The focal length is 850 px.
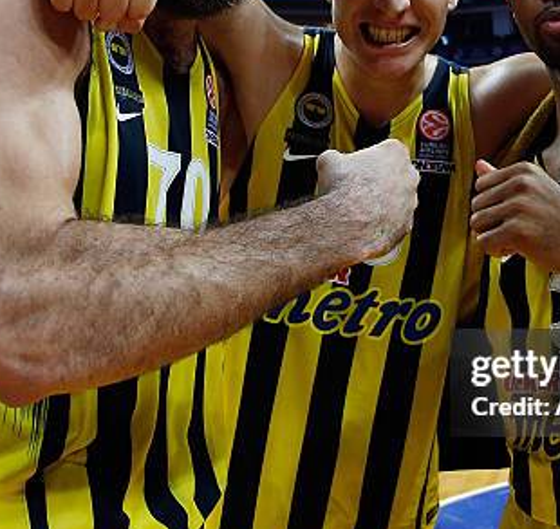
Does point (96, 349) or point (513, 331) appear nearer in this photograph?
point (96, 349)

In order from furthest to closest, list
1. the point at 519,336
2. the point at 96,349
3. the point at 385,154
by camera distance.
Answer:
the point at 519,336, the point at 385,154, the point at 96,349

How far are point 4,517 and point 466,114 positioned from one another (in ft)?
4.97

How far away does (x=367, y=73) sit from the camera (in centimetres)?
218

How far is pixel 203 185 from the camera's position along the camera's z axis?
64.8 inches

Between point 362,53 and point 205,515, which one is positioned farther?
point 362,53

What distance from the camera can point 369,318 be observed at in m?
2.19

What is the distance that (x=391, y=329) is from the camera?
7.19 feet

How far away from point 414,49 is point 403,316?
0.68 m

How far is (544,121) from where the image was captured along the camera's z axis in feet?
6.97

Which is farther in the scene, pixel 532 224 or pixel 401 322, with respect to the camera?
pixel 401 322

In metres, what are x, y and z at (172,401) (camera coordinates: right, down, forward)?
(-0.19, 0.24, 1.57)

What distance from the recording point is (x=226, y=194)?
2.24 m

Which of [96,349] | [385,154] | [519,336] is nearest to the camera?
[96,349]

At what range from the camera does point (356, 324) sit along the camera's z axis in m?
2.20

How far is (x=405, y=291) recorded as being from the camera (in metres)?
2.18

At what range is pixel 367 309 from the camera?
219cm

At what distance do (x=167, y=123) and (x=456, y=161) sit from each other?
915mm

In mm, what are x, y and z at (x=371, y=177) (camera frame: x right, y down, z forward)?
(152, -144, 1401)

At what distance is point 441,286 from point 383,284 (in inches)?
5.9

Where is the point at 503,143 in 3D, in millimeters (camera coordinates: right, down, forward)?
(600, -325, 2236)

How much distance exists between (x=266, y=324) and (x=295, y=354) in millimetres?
110

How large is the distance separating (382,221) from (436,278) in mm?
871
